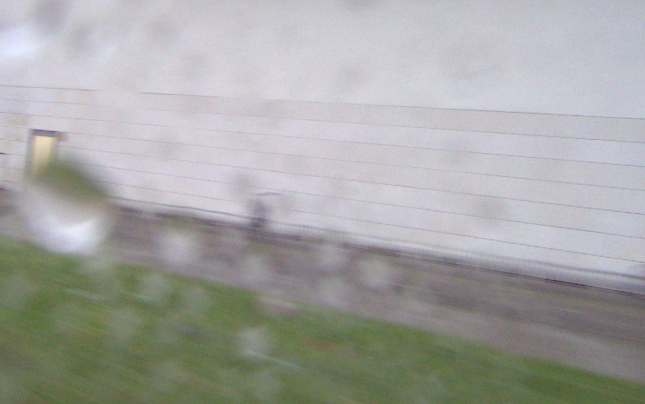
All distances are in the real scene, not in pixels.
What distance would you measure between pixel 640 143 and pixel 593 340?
6.12 m

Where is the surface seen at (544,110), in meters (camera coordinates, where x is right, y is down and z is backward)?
(4.74, -1.91, -12.22)

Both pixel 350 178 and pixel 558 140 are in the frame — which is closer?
pixel 558 140

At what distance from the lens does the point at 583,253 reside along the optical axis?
11.9m

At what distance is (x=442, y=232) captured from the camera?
42.1 ft

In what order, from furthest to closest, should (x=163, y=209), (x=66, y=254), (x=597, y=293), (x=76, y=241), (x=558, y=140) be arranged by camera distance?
(x=163, y=209) → (x=558, y=140) → (x=597, y=293) → (x=76, y=241) → (x=66, y=254)

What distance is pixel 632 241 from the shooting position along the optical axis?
11.7m

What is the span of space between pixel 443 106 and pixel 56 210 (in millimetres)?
10178

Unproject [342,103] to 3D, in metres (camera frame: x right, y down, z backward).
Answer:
(0.48, -2.41, -13.67)

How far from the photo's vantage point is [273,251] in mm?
11221

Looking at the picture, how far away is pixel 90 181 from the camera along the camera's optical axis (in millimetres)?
16211

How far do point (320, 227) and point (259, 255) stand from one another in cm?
362

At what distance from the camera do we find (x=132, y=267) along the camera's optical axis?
257 inches

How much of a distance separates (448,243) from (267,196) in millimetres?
4686

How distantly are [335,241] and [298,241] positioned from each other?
3.01 feet

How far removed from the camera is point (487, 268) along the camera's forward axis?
12.4m

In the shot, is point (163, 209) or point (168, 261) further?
point (163, 209)

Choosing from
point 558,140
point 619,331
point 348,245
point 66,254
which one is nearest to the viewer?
point 66,254

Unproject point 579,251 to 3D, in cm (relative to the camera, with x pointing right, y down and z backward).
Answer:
(531, 97, -1197)

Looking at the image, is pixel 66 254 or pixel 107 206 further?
pixel 107 206

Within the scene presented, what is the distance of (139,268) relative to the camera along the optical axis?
652cm

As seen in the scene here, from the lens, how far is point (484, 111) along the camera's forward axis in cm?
1259

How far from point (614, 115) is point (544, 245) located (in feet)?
9.58
